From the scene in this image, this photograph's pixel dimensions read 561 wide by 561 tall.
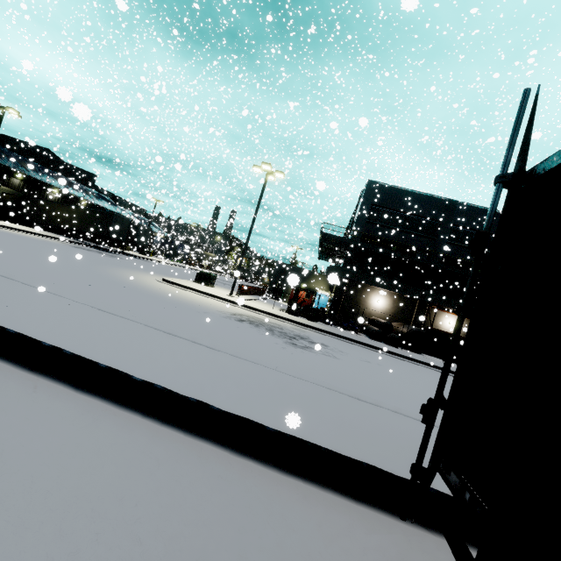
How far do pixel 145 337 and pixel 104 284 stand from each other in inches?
307

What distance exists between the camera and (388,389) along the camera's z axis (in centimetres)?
870

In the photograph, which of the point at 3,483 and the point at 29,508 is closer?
the point at 29,508

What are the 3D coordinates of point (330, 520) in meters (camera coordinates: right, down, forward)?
(0.55, 2.63, 3.08)

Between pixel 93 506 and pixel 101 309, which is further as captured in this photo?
pixel 101 309

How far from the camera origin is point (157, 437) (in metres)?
3.58

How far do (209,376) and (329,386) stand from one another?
2742 mm

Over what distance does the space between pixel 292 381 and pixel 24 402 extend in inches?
165

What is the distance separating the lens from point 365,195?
94.5ft

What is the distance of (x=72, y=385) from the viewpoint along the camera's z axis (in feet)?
13.7

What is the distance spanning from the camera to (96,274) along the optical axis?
13.9 m

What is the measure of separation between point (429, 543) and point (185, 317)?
8838 mm

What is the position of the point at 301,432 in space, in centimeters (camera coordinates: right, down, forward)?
(29, 208, 384)

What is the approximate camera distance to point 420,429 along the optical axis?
5.36 meters

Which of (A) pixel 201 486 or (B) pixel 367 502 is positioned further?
(B) pixel 367 502

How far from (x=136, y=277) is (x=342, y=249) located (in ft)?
70.3

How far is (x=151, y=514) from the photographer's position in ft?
8.27

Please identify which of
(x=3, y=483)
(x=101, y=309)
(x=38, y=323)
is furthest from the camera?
(x=101, y=309)

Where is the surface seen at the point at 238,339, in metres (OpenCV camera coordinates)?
(-1.38, 1.96, 9.31)

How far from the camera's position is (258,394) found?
183 inches

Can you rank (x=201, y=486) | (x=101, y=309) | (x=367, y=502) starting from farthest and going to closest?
(x=101, y=309) → (x=367, y=502) → (x=201, y=486)

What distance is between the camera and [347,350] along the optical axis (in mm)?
14055

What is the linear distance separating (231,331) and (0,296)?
243 inches
